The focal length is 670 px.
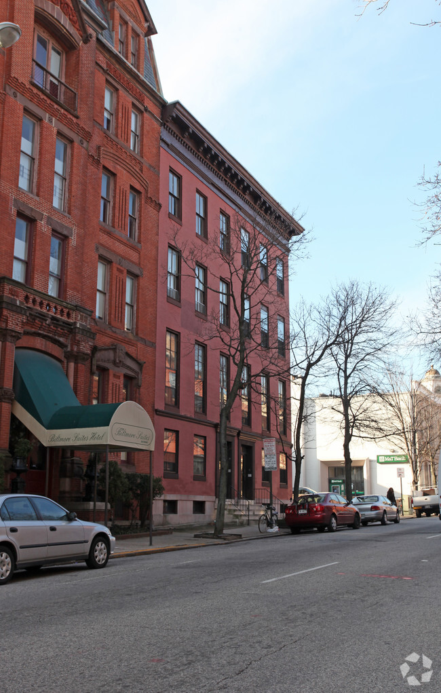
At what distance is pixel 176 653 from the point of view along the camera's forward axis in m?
6.08

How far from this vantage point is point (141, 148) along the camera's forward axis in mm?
26688

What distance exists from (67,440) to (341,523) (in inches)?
471

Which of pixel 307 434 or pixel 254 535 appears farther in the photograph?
pixel 307 434

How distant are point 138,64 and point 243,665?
85.6 ft

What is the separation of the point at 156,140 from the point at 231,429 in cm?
1337

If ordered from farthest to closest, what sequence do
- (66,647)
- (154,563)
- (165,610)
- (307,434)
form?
1. (307,434)
2. (154,563)
3. (165,610)
4. (66,647)

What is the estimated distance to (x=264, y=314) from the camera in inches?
1475

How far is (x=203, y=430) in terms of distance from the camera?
96.0ft

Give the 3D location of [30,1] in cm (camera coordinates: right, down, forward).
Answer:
(-582, -1053, 2055)

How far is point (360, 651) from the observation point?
20.2 ft

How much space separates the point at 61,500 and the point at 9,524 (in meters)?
8.68

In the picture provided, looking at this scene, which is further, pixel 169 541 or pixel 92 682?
pixel 169 541

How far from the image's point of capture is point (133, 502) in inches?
916

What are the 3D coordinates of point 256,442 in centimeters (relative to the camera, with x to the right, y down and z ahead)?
(187, 493, 3462)

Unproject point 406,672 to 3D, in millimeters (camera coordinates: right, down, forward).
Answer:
(1530, 2685, 5543)

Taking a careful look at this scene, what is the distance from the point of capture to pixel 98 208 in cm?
2350

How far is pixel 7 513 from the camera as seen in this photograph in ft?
37.5

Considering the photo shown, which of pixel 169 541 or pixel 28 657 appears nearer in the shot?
pixel 28 657

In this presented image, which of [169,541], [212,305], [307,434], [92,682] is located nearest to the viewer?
[92,682]

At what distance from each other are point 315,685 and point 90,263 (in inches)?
749

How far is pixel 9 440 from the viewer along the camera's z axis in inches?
731

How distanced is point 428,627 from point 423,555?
8.09 metres
